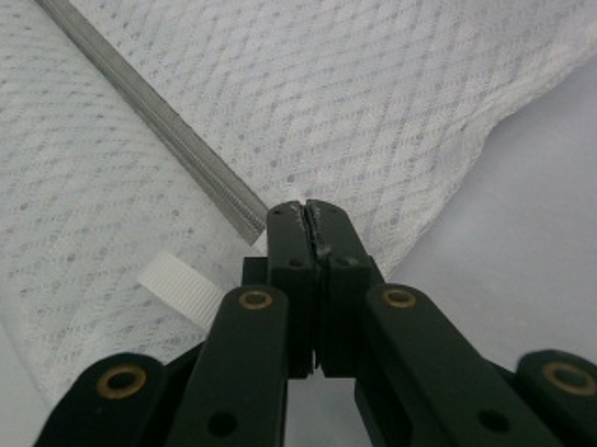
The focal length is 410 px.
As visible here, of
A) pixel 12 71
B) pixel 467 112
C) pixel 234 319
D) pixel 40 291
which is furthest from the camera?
pixel 12 71

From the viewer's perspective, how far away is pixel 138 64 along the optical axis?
15.3cm

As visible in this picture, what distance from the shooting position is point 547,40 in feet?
0.420

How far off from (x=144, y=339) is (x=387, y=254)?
6.1 centimetres

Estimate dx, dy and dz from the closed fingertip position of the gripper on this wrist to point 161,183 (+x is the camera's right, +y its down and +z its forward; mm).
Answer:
(-43, -20, 2)

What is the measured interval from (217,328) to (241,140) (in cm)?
7.2

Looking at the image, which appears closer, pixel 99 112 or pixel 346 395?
pixel 346 395

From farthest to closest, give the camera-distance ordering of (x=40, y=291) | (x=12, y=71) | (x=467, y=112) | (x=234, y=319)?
(x=12, y=71)
(x=467, y=112)
(x=40, y=291)
(x=234, y=319)

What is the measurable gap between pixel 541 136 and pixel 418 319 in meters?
0.083

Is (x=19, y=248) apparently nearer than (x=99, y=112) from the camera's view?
Yes

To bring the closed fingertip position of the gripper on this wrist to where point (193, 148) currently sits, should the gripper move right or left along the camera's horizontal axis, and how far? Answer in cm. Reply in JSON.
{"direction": "left", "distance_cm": 3.5}

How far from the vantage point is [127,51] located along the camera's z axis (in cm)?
15.7

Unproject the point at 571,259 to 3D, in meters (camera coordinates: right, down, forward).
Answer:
(0.070, 0.009, 0.107)

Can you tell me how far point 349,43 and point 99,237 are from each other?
10.1 cm

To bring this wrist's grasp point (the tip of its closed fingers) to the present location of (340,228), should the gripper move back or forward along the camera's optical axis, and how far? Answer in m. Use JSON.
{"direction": "back", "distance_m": 0.025}

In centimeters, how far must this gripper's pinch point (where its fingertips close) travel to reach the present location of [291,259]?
3.5

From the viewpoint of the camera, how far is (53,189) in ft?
0.376

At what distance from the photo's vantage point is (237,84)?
0.459 feet

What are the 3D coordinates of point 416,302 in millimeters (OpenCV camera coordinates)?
(20, 14, 71)

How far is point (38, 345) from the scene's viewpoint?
0.313ft

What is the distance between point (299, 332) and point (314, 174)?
4.8cm

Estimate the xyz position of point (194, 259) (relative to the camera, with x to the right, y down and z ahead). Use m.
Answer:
(-0.026, 0.009, 0.102)

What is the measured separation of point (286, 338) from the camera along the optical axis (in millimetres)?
62

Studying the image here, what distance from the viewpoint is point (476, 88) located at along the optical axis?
127mm

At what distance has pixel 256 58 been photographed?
14.2 centimetres

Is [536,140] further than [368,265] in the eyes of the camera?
Yes
